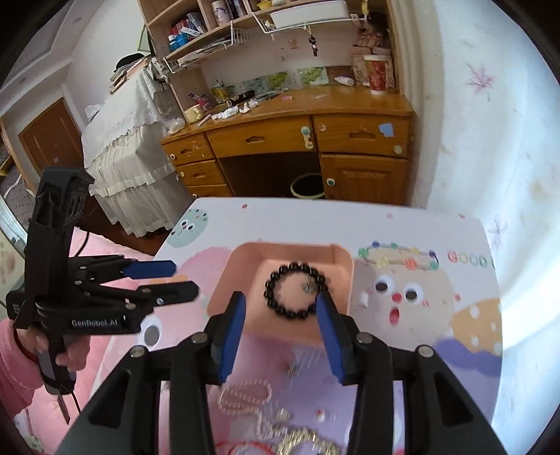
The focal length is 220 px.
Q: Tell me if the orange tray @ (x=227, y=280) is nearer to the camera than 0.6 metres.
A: Yes.
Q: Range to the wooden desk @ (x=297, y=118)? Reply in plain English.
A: Around 0.659 metres.
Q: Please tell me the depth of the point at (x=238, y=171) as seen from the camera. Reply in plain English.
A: Depth: 1.090 metres.
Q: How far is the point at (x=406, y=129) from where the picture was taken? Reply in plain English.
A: Estimated at 0.536 metres.
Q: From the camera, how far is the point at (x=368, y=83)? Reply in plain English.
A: Estimated at 0.729 metres.
